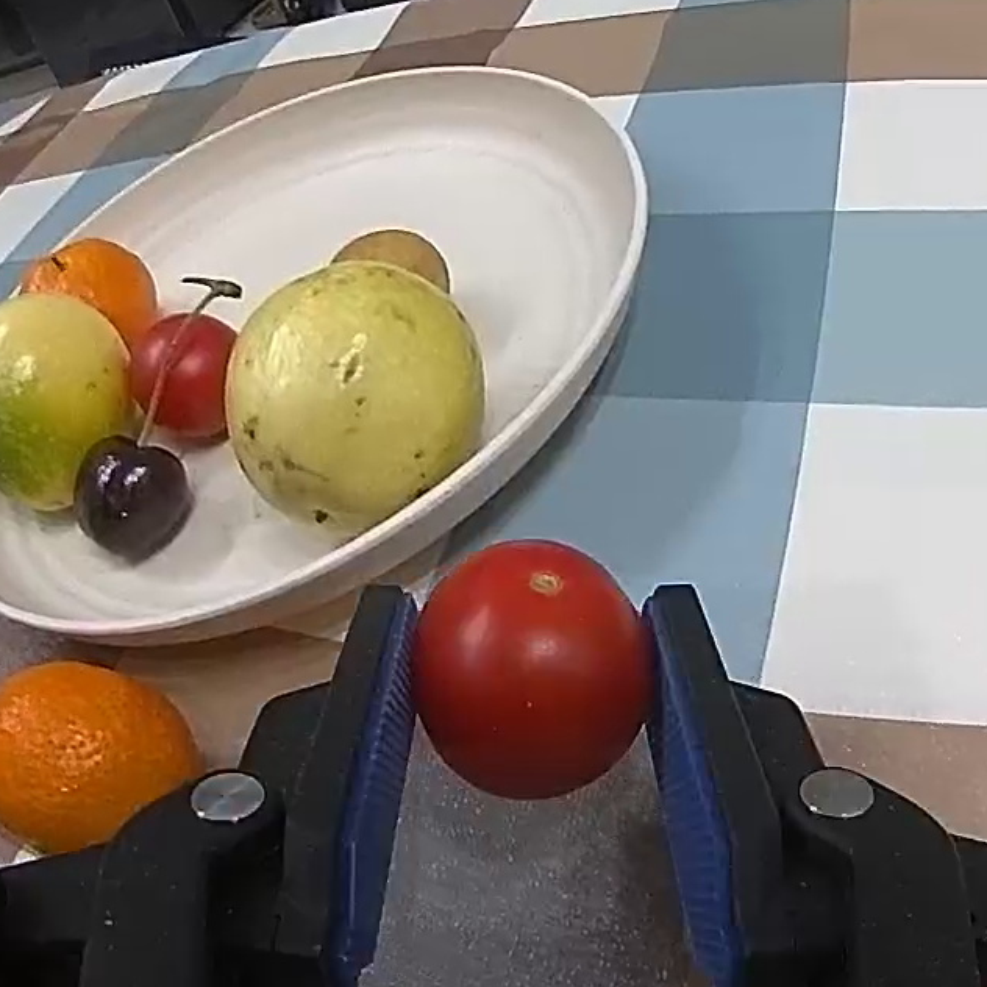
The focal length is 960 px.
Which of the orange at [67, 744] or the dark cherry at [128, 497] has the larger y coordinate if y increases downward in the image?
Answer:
the orange
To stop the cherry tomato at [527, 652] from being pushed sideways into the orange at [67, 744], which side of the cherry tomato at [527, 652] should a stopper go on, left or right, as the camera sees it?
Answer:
left
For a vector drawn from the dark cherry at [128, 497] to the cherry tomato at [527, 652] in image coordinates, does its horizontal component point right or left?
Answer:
right
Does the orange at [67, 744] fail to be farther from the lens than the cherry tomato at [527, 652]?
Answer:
no
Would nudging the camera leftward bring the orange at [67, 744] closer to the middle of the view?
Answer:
yes
